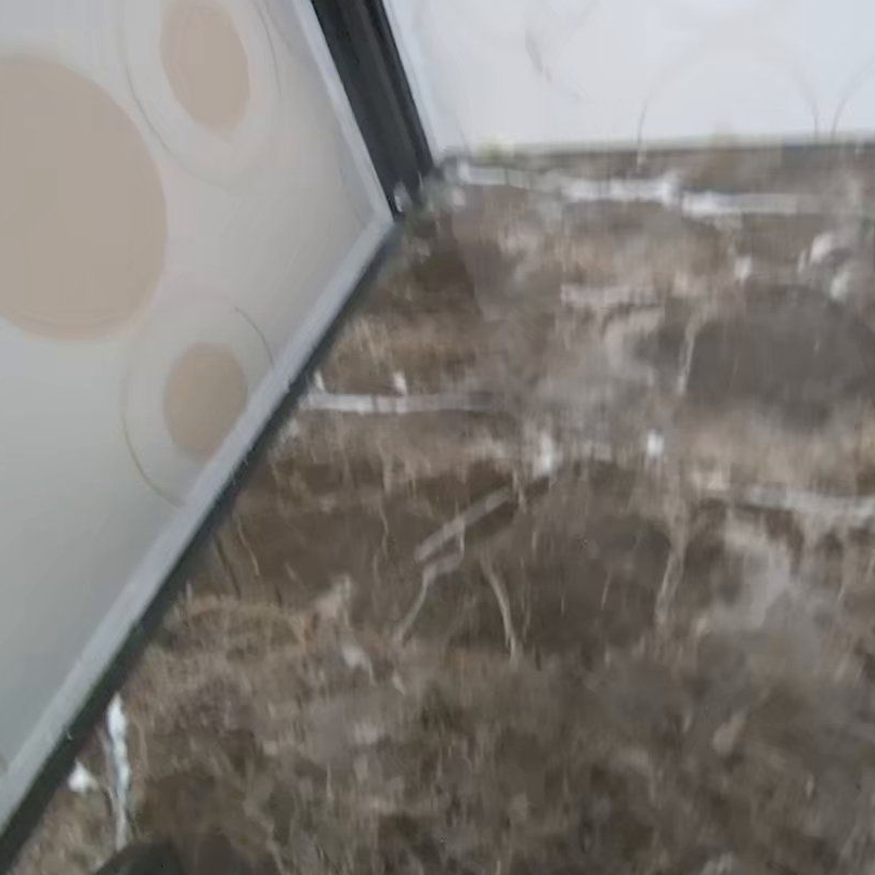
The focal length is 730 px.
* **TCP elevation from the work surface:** 11.4 cm.
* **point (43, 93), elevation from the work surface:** 13.0 cm.
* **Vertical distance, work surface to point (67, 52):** 13.5 cm.
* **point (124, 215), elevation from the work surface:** 7.9 cm.
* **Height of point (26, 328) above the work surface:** 7.6 cm.
